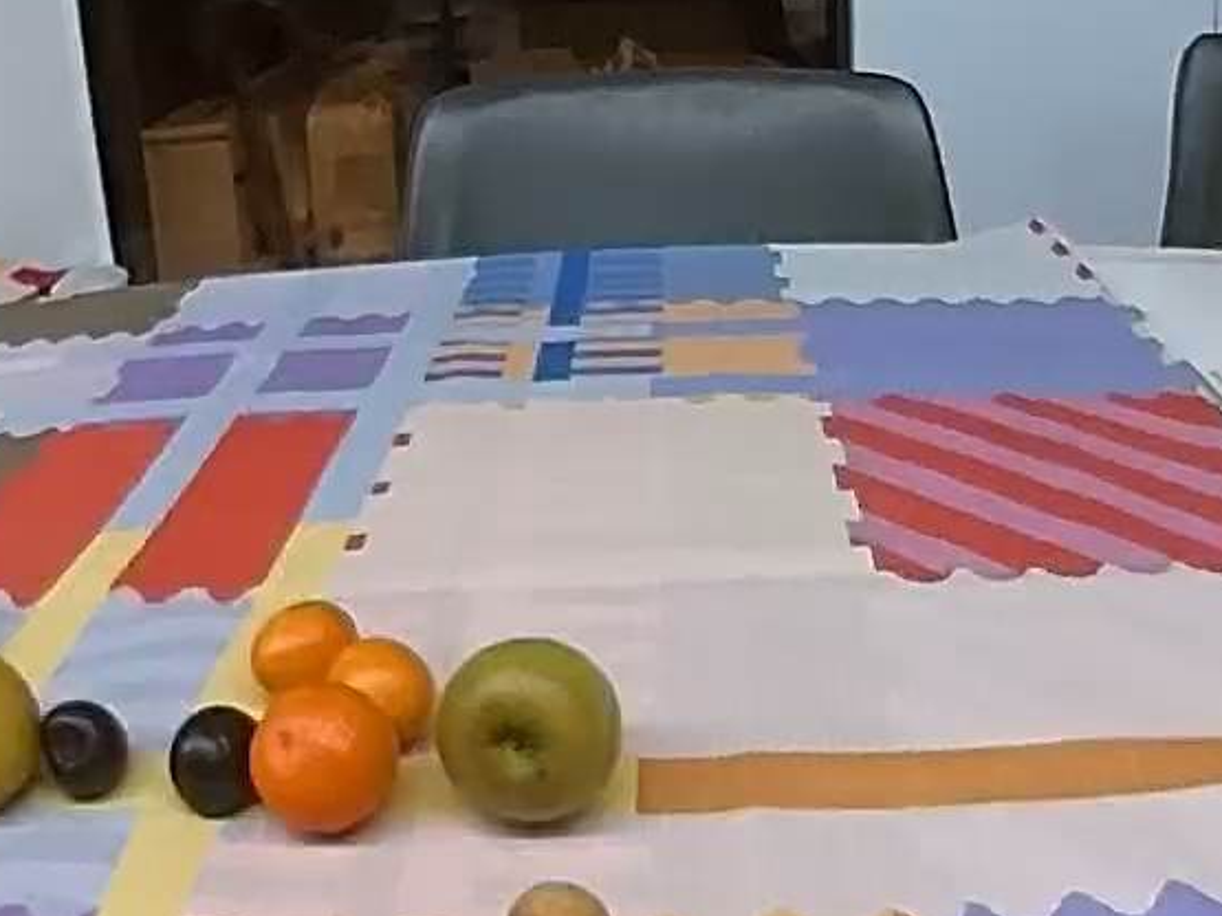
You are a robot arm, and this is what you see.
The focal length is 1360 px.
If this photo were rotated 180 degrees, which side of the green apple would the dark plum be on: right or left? right
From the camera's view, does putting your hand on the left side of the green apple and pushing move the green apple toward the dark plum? no
